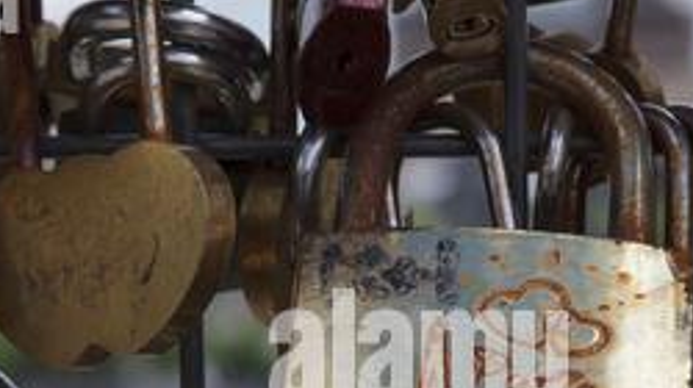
How far apart, point to point, are pixel (436, 145) and the padlock shackle at pixel (489, 70)? Roughly is fine.
Answer:
14 millimetres
Less than 440 millimetres from the camera: is that where the padlock shackle at pixel (489, 70) is? Answer yes or no.
Answer:
no
depth of pixel (153, 286)
Roughly is fine.
Answer:
646 millimetres
Find the depth of pixel (436, 145). Roughly is fine.
Answer:
670 millimetres
Give me the range from the camera to pixel (176, 278). Roughly is fine.
Answer:
644 millimetres
Depth estimate for pixel (561, 331), please. Roughly is fine.
Answer:
623 millimetres
